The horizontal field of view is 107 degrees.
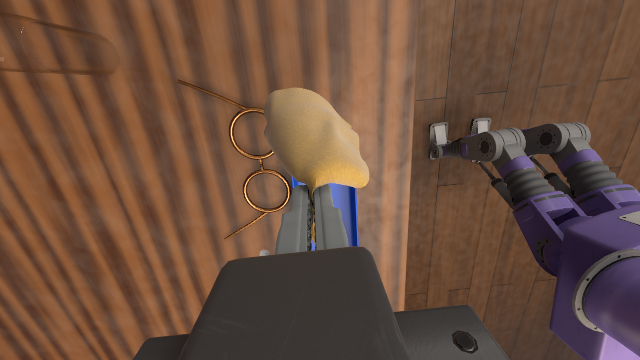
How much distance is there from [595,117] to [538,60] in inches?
17.65

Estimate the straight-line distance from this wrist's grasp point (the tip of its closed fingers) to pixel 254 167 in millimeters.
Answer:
257

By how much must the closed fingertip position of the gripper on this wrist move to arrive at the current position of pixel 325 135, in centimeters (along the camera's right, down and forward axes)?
(1.0, -4.7, 2.4)

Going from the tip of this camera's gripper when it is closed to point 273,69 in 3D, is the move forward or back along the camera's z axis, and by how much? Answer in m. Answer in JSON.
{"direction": "forward", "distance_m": 0.178}

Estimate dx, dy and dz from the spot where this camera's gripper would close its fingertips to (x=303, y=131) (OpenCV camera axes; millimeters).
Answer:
(-8, -51, 28)

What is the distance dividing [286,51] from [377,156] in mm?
214

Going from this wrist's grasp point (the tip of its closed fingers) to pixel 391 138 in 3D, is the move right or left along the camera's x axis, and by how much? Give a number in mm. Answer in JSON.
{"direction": "right", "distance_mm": 124}

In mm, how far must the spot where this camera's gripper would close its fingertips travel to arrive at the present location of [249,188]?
273

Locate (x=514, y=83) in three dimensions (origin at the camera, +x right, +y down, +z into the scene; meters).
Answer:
(0.882, -0.438, 1.076)

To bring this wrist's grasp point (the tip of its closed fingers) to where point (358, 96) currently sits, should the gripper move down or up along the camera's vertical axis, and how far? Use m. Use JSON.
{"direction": "up", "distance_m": 0.139}

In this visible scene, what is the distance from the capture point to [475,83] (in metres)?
1.069

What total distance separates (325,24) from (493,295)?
195.1 centimetres

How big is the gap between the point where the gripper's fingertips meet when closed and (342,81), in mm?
249

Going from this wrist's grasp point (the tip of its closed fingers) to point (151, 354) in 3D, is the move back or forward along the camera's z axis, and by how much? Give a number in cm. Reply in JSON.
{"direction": "back", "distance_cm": 11.4}

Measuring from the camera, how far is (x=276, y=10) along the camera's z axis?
0.320 meters

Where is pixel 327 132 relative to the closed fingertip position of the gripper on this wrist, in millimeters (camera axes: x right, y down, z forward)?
(12, -50, 29)

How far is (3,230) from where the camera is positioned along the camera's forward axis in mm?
425

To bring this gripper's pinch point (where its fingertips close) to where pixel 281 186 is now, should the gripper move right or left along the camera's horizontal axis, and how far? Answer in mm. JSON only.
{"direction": "left", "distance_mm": 62}

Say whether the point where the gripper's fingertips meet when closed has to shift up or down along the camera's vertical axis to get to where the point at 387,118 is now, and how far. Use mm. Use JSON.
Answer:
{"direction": "up", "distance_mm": 109}

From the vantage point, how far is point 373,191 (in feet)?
1.399
